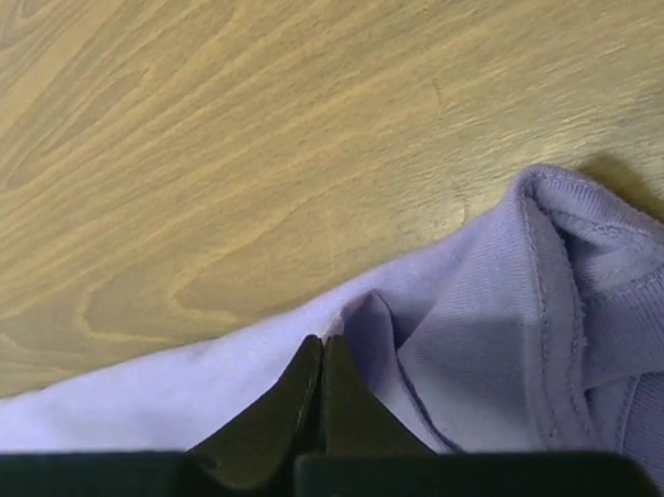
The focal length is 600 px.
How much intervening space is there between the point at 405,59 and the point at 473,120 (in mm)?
26

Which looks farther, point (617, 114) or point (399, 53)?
point (399, 53)

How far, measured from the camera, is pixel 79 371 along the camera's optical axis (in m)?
0.357

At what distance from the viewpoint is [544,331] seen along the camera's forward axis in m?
0.115

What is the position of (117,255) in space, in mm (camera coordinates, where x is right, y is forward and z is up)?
(-105, 297, -4)

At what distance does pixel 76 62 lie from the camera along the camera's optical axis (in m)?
0.295

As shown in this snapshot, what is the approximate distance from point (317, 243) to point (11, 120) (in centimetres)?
27.2

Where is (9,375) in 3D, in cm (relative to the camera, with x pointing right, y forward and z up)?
(-24.8, 46.1, -9.8)

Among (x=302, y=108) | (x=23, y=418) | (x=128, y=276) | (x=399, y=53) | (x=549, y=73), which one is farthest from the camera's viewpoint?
(x=23, y=418)

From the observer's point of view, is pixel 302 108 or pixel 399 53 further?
pixel 302 108

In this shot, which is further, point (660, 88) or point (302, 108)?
point (302, 108)

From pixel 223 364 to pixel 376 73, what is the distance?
0.392ft

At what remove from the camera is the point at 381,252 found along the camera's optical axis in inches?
6.87

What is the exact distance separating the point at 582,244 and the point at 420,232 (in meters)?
0.053

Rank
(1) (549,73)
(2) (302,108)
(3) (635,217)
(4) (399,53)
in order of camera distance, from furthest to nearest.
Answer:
(2) (302,108) > (4) (399,53) > (1) (549,73) > (3) (635,217)

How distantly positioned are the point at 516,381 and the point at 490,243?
30mm

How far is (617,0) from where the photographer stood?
120 mm

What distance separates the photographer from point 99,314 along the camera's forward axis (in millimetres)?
324

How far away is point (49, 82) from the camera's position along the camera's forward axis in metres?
0.322

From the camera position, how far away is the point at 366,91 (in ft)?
0.558

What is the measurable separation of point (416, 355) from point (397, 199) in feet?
0.146

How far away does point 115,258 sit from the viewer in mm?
299

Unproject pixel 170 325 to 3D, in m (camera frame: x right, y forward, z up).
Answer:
(-0.072, 0.270, -0.035)
